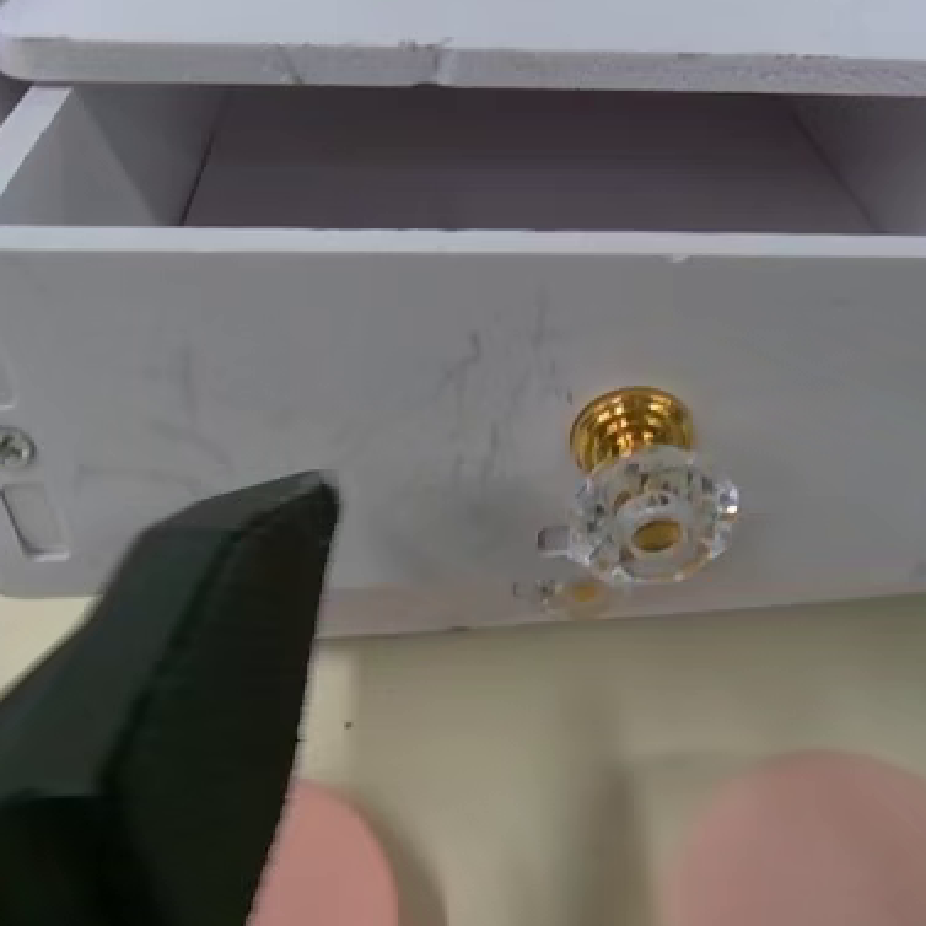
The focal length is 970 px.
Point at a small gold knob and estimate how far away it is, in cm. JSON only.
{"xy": [622, 423], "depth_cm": 10.7}
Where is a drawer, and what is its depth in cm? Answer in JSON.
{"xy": [197, 288], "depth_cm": 9.5}
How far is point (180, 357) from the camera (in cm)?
10.0
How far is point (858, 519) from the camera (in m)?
0.125
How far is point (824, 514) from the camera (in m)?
0.124
